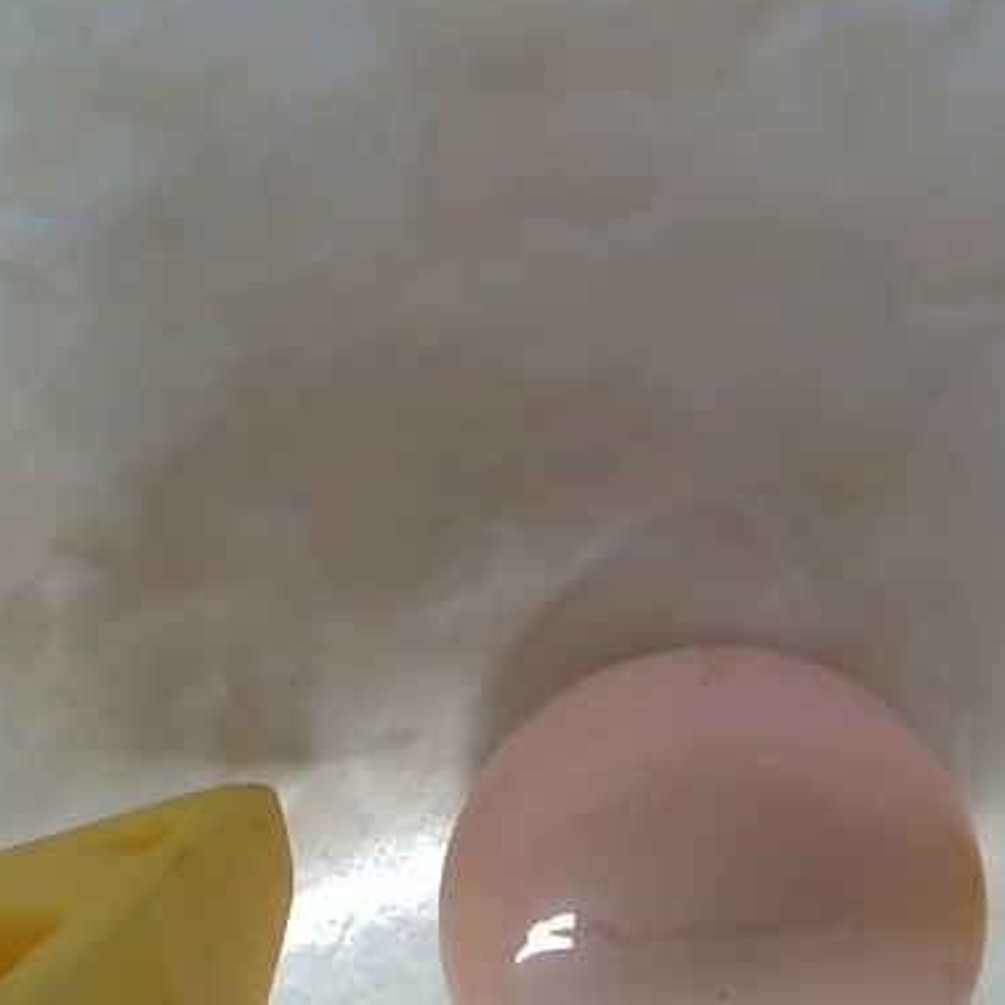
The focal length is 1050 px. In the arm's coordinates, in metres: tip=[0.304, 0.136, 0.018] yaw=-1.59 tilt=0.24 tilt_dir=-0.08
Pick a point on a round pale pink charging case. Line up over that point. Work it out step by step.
Round pale pink charging case: at (713, 862)
Where the gripper would land: (659, 837)
Offset right in the image: about 0.005 m
Offset up in the image: about 0.002 m
Image right, in the arm's axes = (cos(yaw), sin(yaw)) = (cos(-1.59), sin(-1.59)) = (-0.019, -1.000)
Image up, in the arm's axes = (-sin(yaw), cos(yaw)) = (1.000, -0.019)
Move = offset right * image right + offset up * image up = 0.005 * (-0.019, -1.000) + 0.002 * (1.000, -0.019) = (0.002, -0.005) m
Goal = tip + move = (0.304, 0.136) + (0.002, -0.005) = (0.306, 0.131) m
Distance to move = sqrt(0.002^2 + (-0.005)^2) = 0.005 m
Lined up before the move (within 0.02 m)? 0.005 < 0.02, so yes
